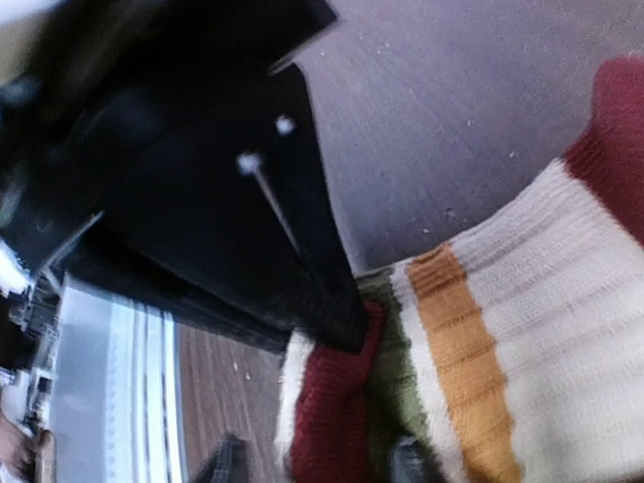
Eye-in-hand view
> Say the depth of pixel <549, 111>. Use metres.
0.097m, roughly.
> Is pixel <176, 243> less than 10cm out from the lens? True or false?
True.
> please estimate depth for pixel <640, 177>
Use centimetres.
Roughly 6.8cm from the viewpoint.
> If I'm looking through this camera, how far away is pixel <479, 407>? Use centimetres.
Estimated at 8.4cm.
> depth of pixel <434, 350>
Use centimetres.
Looks like 9.9cm.
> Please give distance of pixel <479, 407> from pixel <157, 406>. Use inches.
Estimated: 7.6in.
